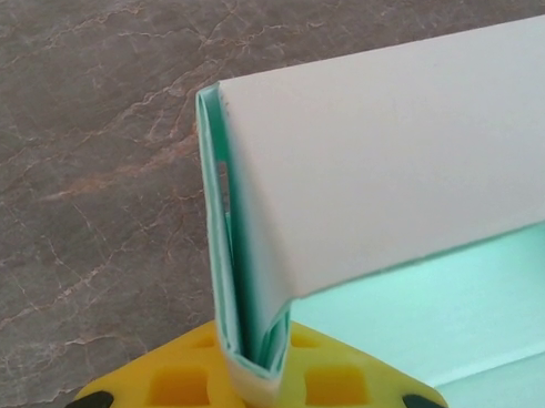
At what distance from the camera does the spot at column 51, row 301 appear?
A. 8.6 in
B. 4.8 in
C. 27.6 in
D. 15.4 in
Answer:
A
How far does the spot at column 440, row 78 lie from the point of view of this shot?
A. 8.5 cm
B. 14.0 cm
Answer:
A
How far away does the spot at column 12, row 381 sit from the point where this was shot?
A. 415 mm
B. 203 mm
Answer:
B
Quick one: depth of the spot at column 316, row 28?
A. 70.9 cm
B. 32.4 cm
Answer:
B
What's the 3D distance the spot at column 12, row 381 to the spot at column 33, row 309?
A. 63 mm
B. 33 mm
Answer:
B
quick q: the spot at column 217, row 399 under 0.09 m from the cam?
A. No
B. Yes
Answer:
B
